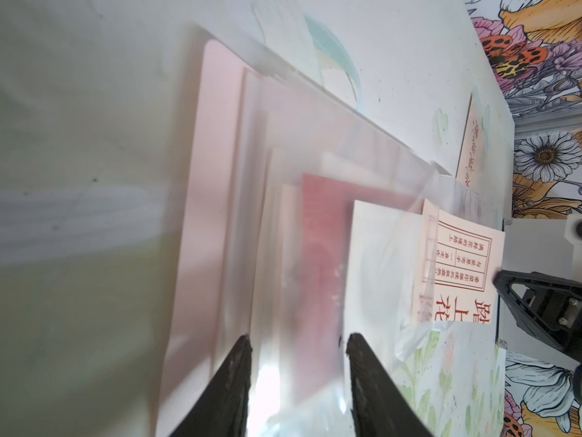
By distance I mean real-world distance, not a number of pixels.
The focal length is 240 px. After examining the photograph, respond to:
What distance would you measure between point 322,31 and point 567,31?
471mm

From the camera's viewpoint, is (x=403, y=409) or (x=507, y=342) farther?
(x=507, y=342)

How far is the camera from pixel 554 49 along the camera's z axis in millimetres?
371

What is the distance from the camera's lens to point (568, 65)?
1.312ft

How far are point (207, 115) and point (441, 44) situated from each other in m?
0.288

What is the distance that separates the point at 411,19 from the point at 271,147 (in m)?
0.199

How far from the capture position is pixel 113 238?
0.260 feet

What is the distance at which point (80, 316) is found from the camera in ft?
0.247

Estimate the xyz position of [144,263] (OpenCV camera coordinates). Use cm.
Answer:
(-4.9, 1.4, 8.5)

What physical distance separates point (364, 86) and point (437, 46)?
6.35 inches

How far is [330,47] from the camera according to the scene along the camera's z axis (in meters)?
0.140

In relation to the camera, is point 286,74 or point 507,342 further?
point 507,342

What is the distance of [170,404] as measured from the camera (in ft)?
0.303

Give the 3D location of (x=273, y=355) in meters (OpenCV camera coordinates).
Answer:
(-0.008, 0.060, 0.116)

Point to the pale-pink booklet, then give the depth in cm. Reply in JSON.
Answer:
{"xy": [218, 190], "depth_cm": 10.0}

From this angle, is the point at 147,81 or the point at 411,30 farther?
the point at 411,30

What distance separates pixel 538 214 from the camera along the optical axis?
0.586m

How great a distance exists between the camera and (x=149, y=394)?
0.288 ft
